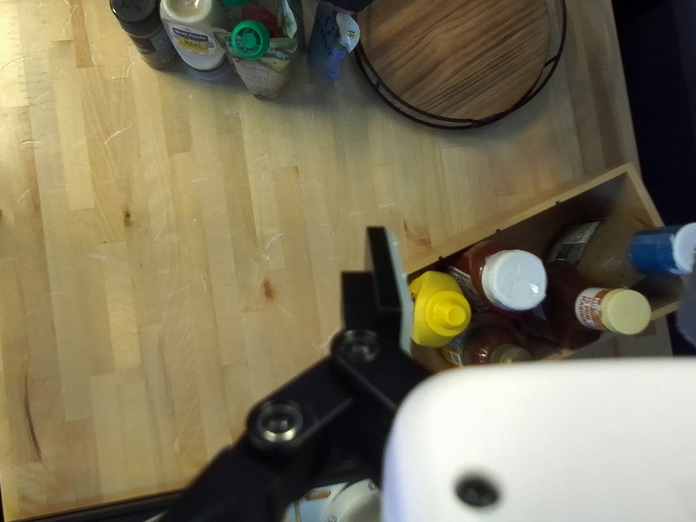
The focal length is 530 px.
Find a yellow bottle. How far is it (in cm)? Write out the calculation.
Pixel: (441, 313)
Endpoints: (438, 272), (442, 345)
Apparent size = √((442 − 438)² + (345 − 272)²) = 73 px
Real size ≈ 6.5 cm
Depth = focal length × real size ÷ apparent size = 530 × 6.5 ÷ 73 = 47.2 cm
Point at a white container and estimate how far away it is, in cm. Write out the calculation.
Pixel: (193, 11)
Endpoints: (168, 34), (224, 13)
Apparent size = √((224 − 168)² + (34 − 13)²) = 60 px
Real size ≈ 5.8 cm
Depth = focal length × real size ÷ apparent size = 530 × 5.8 ÷ 60 = 51.2 cm
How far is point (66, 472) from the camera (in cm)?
56.5
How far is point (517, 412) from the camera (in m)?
0.083
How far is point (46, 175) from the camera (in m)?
0.582
